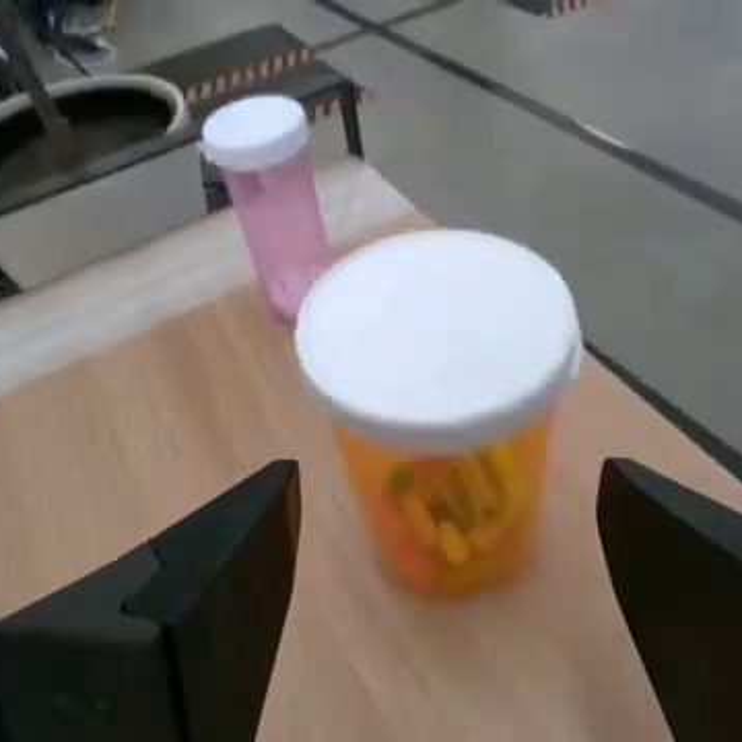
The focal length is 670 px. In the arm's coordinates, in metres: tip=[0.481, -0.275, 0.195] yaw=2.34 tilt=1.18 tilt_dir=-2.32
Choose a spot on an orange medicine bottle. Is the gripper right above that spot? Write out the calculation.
Orange medicine bottle: pixel (440, 402)
Spot straight below the gripper: (452, 487)
Offset right in the picture ≈ 0.000 m
Offset up in the picture ≈ -0.004 m
Picture right, in the arm's axes = (cos(yaw), sin(yaw)) = (cos(2.34), sin(2.34)) = (-0.696, 0.718)
Picture up, in the arm's axes = (-sin(yaw), cos(yaw)) = (-0.718, -0.696)
Move = offset right * picture right + offset up * picture up = 0.000 * (-0.696, 0.718) + (-0.004) * (-0.718, -0.696) = (0.003, 0.003) m
New position = tip + move = (0.481, -0.275) + (0.003, 0.003) = (0.484, -0.272) m
Distance to move = sqrt(0.003^2 + 0.003^2) = 0.004 m
Lined up (within 0.02 m)? 0.004 < 0.02, so yes
